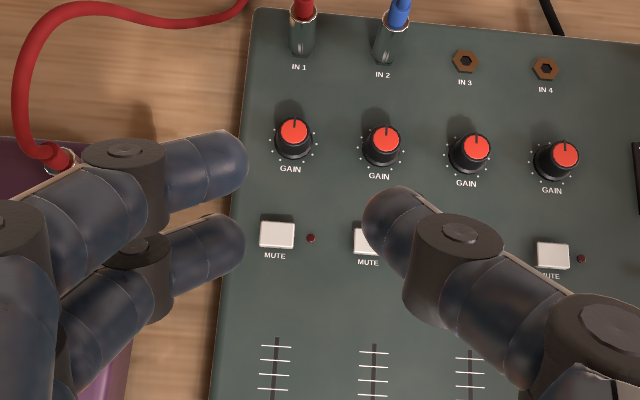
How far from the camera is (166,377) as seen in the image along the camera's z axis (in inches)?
10.25

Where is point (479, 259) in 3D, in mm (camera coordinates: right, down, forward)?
(31, 12, 98)

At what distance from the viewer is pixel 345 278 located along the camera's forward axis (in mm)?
235

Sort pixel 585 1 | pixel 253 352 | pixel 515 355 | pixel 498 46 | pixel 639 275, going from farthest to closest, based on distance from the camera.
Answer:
pixel 585 1, pixel 498 46, pixel 639 275, pixel 253 352, pixel 515 355

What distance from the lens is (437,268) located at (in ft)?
0.331

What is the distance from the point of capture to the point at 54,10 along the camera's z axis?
0.175 m

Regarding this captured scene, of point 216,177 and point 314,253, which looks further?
point 314,253

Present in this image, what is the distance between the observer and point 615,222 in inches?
9.93

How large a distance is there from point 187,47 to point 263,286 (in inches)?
6.53

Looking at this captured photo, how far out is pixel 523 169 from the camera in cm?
25.6

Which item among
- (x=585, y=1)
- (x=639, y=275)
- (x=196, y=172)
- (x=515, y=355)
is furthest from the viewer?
(x=585, y=1)

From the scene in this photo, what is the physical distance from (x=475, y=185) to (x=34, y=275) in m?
0.218

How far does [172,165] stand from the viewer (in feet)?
0.341

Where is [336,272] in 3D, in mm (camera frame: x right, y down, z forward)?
(8, 34, 236)

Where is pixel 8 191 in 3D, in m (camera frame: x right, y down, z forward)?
(-0.149, -0.004, 0.240)

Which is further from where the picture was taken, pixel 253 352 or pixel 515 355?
pixel 253 352

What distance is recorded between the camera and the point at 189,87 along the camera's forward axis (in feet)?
0.999

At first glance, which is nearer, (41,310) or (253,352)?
(41,310)

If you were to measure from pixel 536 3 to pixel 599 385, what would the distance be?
0.329 meters

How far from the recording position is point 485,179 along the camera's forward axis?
9.98 inches

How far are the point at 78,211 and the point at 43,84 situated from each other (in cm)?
25.9

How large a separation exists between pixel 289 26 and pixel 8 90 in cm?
17.7

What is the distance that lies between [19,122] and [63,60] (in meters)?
0.145
